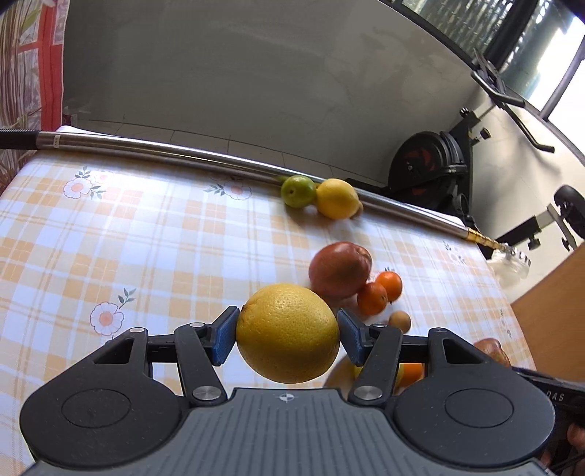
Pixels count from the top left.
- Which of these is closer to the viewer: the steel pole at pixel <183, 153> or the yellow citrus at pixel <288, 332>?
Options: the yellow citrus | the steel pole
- the yellow citrus
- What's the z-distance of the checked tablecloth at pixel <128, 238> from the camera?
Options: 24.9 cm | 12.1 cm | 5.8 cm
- 24.9 cm
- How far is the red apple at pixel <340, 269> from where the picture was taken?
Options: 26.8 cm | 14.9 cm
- 26.8 cm
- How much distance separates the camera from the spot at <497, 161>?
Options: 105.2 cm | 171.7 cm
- 105.2 cm
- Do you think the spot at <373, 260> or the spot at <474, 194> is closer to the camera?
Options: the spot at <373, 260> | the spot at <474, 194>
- the spot at <373, 260>
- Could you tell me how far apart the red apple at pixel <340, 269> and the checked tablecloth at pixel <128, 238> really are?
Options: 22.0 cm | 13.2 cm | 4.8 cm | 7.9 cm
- 22.0 cm
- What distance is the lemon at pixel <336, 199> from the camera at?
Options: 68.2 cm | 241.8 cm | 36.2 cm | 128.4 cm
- 36.2 cm
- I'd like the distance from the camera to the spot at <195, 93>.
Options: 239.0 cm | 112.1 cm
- 112.1 cm
